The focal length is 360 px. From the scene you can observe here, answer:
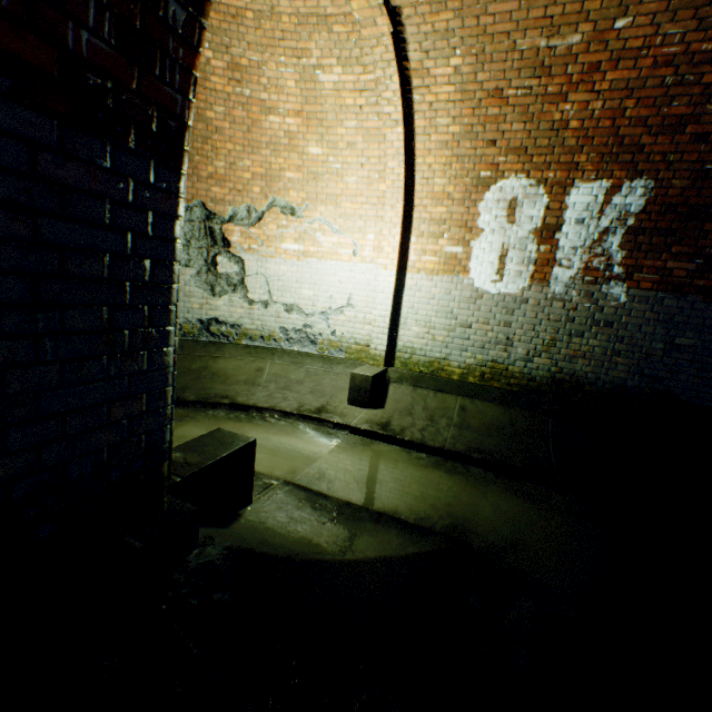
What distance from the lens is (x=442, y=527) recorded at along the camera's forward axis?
9.98 feet

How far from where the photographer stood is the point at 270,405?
516 cm

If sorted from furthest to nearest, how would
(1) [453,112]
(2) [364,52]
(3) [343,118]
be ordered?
(3) [343,118]
(1) [453,112]
(2) [364,52]

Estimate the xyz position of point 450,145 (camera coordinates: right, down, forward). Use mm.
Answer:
(1278, -2866, 4840)

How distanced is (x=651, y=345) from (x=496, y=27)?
4204 millimetres

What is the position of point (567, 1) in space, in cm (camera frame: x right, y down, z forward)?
(199, -332, 334)

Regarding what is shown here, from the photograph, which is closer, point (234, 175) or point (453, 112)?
point (453, 112)

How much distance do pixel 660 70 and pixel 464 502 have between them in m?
4.79

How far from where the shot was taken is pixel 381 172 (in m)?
5.38

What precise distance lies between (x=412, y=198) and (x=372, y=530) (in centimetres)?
466

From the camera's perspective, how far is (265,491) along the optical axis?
3.01 m

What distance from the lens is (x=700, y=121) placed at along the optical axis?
384 cm

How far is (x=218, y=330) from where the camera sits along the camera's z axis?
251 inches

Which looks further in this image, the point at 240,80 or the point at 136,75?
the point at 240,80

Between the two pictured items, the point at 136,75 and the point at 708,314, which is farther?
the point at 708,314

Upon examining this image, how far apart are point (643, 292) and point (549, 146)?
7.37 ft

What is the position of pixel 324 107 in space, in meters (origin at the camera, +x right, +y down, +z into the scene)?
(-0.44, -3.46, 4.96)

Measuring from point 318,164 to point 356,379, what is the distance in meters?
3.41

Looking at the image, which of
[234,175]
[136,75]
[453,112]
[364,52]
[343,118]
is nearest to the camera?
[136,75]

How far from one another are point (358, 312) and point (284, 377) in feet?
5.55

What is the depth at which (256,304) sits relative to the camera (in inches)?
250

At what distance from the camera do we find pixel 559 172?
4.59 metres

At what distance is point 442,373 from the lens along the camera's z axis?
226 inches
